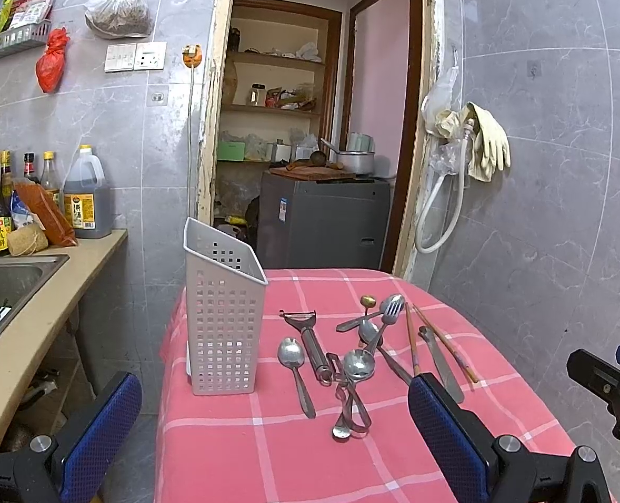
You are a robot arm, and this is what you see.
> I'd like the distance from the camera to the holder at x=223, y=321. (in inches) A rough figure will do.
The depth is 11in.
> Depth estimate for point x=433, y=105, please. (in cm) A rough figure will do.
About 96cm.
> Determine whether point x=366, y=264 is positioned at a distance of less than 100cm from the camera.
no
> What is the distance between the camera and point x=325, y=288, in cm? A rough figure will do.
About 59cm from the camera.
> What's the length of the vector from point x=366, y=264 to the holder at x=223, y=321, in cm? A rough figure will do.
Best guess: 132cm.
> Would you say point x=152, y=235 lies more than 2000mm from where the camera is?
no
